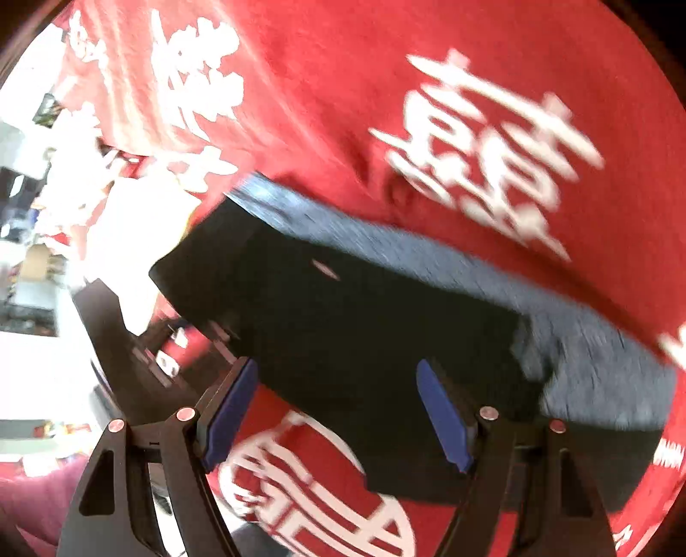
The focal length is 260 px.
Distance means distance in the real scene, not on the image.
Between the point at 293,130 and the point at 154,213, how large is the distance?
0.317 meters

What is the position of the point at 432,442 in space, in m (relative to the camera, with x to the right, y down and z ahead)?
(0.073, 0.115, 0.167)

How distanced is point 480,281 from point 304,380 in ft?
0.564

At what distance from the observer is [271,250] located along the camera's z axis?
0.847 ft

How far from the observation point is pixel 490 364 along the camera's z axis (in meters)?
0.169

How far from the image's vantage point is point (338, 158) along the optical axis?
23.0cm

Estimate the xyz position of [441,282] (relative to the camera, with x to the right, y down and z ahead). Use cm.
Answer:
(8.6, -0.7, 20.6)

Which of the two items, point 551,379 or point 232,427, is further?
point 551,379

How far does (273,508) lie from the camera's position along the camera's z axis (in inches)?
9.11

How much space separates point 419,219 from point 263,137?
196 millimetres

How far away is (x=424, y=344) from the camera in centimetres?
19.6

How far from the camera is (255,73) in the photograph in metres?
0.171

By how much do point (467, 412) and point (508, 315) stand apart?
13.8cm

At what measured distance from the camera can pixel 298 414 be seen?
255mm

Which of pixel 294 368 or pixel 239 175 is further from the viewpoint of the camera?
pixel 239 175

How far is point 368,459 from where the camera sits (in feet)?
0.598

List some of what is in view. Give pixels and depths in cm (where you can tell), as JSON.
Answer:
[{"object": "pants", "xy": [364, 326], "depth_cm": 21.8}, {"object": "red blanket", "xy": [321, 107], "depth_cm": 19.0}, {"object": "maroon sleeve", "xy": [34, 492]}]

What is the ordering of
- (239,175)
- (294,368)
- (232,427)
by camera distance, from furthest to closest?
(239,175), (294,368), (232,427)
